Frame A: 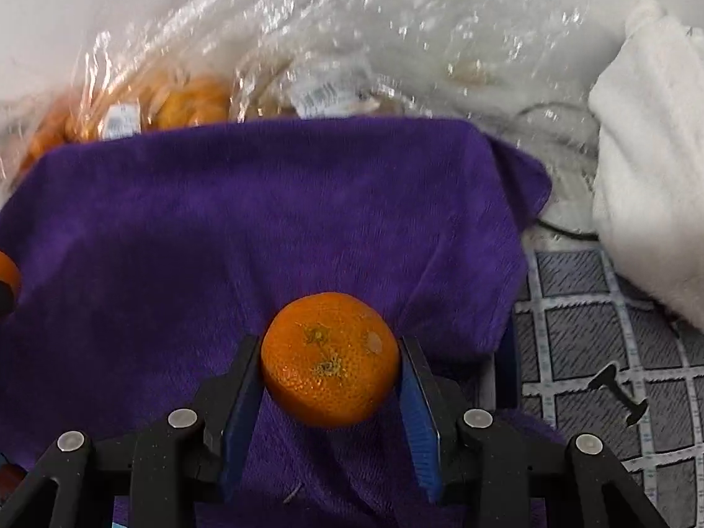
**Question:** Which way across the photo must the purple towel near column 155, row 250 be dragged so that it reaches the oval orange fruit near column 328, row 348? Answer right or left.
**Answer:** right

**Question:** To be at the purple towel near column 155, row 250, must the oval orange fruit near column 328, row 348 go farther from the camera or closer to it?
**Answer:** farther

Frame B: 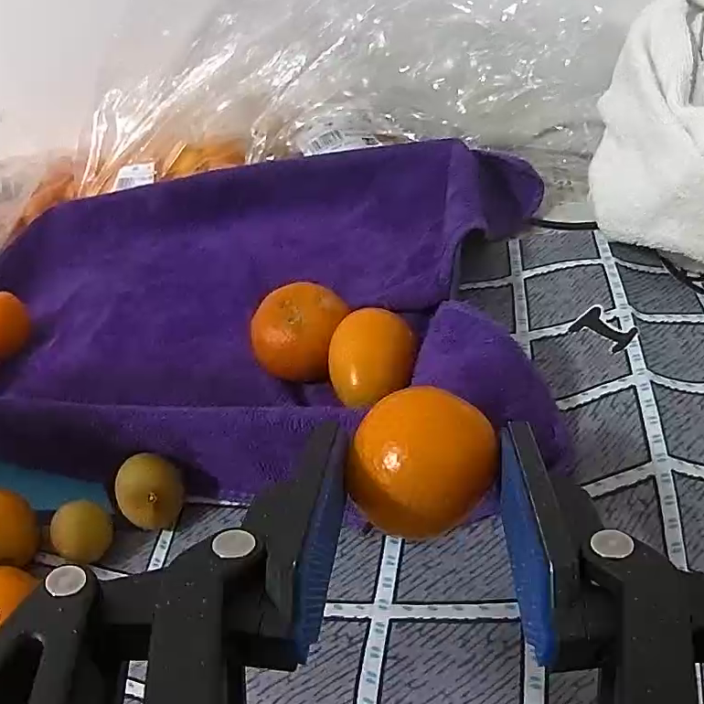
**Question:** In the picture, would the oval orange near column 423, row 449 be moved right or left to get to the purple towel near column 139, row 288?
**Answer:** left

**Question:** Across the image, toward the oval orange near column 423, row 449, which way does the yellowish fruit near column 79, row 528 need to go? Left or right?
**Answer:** right

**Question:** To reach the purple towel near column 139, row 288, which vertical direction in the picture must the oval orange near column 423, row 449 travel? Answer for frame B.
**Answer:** up

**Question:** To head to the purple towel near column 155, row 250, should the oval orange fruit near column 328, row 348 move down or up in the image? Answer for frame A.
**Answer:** up

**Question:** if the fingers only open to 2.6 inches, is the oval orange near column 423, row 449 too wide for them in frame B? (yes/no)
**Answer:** No

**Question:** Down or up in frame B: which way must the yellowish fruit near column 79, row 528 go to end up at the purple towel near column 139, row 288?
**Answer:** up

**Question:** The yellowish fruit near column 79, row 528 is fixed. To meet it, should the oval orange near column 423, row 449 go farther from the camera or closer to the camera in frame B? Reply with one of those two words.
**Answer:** farther

